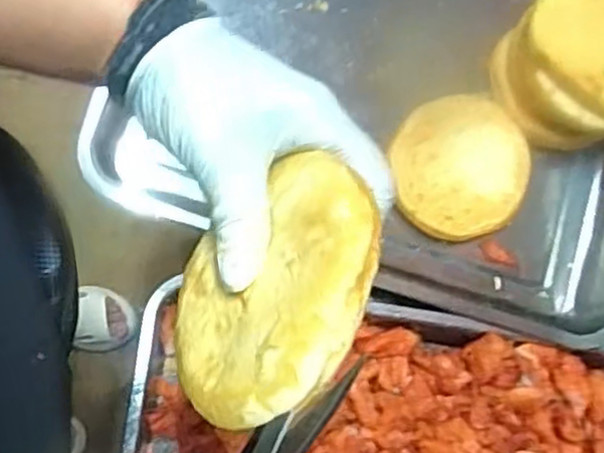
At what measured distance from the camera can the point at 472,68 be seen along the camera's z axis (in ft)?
2.22

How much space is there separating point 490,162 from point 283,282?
38.9 cm

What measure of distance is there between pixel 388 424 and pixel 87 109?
0.32 meters

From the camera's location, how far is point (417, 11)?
2.235ft

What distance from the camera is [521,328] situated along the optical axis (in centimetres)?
60.1

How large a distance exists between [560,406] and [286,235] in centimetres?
39.7

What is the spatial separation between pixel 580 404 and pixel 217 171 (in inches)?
16.30

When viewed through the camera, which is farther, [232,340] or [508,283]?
[508,283]

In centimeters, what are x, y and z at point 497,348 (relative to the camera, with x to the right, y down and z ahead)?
(14.2, 9.2, 58.4)

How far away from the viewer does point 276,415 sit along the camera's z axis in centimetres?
26.3

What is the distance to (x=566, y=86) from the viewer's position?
24.01 inches

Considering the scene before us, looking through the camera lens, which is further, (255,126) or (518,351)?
(518,351)

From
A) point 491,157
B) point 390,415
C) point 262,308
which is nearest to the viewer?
point 262,308

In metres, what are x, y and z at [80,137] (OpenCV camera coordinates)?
(-0.160, -0.065, 0.511)

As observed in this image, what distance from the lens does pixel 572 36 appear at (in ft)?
2.00

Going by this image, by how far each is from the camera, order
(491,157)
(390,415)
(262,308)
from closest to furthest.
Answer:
1. (262,308)
2. (390,415)
3. (491,157)

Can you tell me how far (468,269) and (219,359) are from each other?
372mm

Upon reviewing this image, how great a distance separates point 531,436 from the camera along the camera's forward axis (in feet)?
1.92

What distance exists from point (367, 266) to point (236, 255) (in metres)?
0.06

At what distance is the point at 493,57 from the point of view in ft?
2.13

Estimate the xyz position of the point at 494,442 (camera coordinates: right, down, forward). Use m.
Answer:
(0.139, 0.162, 0.577)

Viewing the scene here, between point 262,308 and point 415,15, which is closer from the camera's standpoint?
point 262,308

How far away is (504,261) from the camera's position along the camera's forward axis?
2.087 ft
